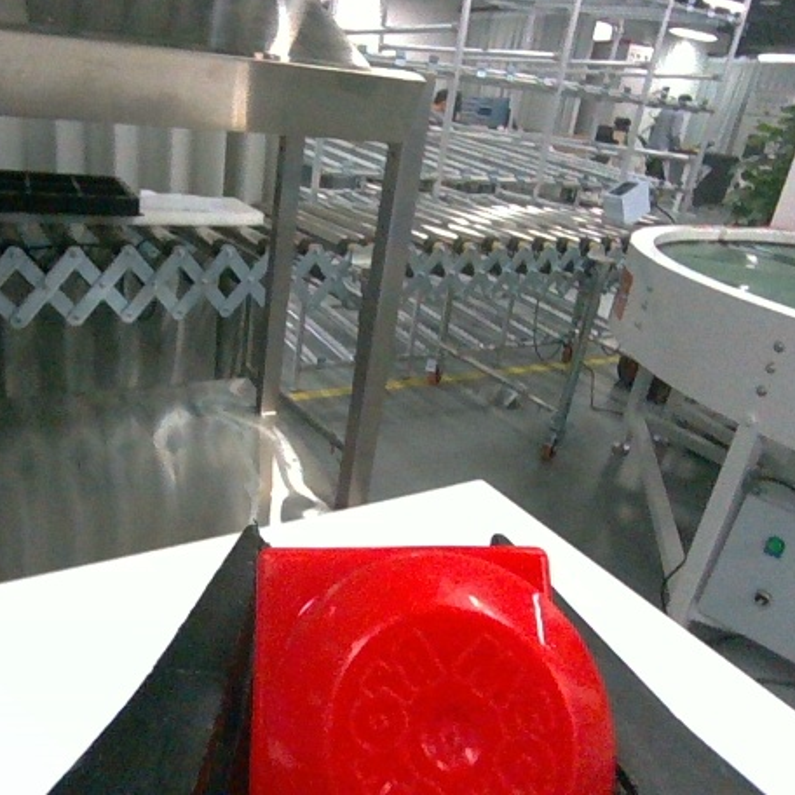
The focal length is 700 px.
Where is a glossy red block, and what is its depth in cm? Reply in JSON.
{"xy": [422, 672], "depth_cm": 6.2}
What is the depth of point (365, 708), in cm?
6.2
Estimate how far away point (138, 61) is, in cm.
74.0
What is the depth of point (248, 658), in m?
0.078
